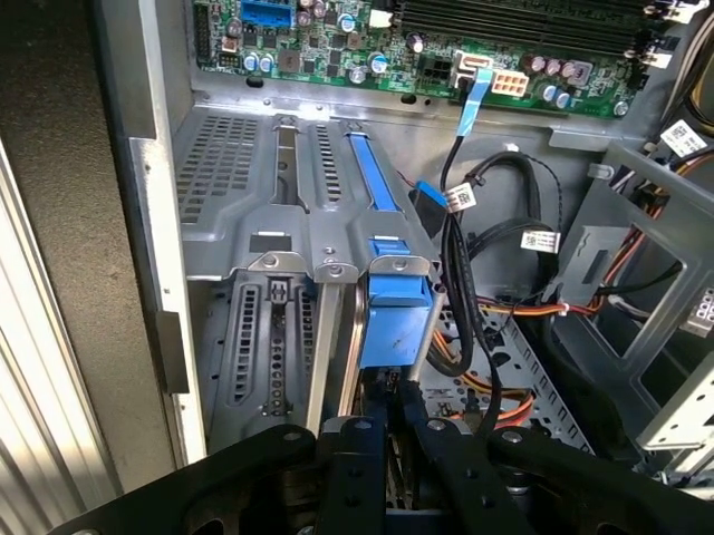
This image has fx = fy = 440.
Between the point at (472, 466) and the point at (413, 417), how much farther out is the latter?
0.033m

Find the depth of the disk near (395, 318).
0.139m

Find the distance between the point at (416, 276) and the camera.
0.131m

